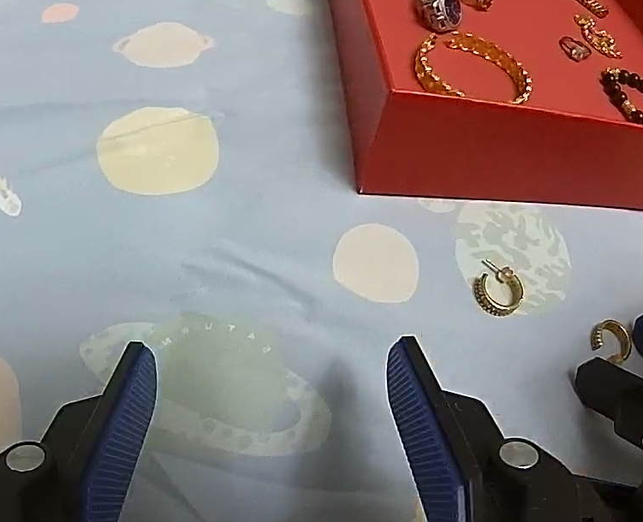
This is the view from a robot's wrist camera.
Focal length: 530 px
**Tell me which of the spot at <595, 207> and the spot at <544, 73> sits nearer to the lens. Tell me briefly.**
It's the spot at <595, 207>.

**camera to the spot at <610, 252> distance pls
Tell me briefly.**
Approximately 0.20 m.

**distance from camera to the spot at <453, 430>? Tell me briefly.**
Estimated at 0.09 m.

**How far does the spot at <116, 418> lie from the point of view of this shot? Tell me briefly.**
It's roughly 0.09 m from the lens.

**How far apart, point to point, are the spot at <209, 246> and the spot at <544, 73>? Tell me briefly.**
Just about 0.20 m.

